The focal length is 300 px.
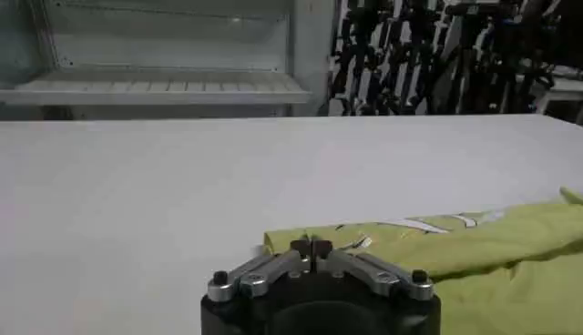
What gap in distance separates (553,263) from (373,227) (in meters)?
0.165

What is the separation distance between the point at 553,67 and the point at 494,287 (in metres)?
2.065

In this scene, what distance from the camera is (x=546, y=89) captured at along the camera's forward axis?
1391mm

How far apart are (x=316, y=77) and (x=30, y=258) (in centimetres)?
90.4

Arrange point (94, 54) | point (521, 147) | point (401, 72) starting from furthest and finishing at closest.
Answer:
point (401, 72), point (94, 54), point (521, 147)

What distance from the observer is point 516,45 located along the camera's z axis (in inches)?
54.73

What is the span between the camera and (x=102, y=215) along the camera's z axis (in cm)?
29.4

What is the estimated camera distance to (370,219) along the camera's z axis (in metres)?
0.320

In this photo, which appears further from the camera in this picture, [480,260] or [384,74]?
[384,74]

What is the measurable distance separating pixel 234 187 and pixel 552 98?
5.608ft

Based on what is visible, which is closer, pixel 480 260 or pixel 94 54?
pixel 480 260

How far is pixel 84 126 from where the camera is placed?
485 millimetres

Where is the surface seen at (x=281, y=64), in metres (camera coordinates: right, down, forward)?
(-0.051, -0.476, 1.335)

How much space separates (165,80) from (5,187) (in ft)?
2.690

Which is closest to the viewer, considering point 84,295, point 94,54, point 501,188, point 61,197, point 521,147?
point 84,295

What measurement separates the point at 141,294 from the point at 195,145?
273 mm

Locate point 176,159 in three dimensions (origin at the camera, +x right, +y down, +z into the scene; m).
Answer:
(-0.159, -0.016, 0.412)

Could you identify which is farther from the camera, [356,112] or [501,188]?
[356,112]

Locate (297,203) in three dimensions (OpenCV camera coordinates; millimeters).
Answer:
(6, 36, 338)

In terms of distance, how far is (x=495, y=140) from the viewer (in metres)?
0.579

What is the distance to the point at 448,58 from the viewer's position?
140.3cm

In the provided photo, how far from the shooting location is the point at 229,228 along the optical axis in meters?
0.291

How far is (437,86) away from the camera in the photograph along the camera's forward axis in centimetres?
149.9
